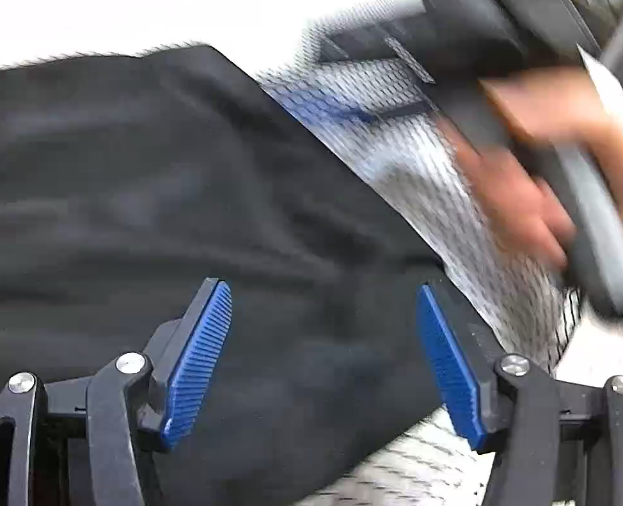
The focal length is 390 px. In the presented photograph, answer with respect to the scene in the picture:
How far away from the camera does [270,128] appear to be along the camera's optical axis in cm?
23.4

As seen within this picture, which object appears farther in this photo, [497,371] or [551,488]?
[497,371]

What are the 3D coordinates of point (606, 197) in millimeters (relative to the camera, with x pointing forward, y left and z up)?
(107, -101, 15)

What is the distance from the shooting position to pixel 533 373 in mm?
63

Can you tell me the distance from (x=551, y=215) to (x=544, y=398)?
84 millimetres

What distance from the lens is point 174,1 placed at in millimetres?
340

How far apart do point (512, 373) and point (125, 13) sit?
418 millimetres

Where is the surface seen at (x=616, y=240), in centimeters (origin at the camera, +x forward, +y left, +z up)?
(10.4, -10.2, 0.0)

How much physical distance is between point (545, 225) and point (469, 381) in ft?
0.27

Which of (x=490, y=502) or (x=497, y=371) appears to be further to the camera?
(x=497, y=371)

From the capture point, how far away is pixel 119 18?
0.979 feet

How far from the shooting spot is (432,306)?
0.09m

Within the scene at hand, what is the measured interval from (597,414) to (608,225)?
0.08 meters

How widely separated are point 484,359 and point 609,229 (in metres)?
0.08

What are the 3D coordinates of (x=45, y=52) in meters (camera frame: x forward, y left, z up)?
(0.244, 0.228, 0.158)

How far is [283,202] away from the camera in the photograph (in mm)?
212

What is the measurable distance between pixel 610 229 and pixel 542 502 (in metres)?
0.10

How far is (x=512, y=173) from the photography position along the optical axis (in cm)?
12.3

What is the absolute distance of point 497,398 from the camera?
0.204 feet

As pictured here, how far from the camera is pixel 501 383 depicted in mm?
64
